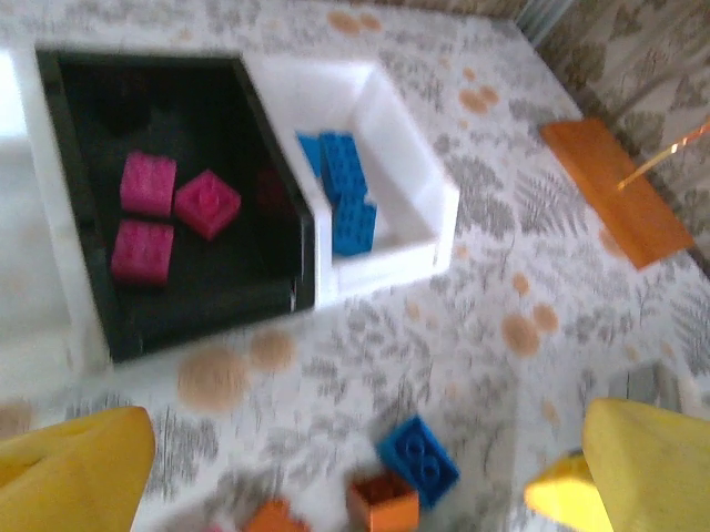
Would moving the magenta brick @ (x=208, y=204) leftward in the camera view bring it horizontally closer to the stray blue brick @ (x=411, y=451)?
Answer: no
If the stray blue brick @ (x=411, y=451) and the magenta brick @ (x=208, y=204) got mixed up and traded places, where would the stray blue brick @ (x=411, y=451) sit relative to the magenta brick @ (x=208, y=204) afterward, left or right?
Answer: left
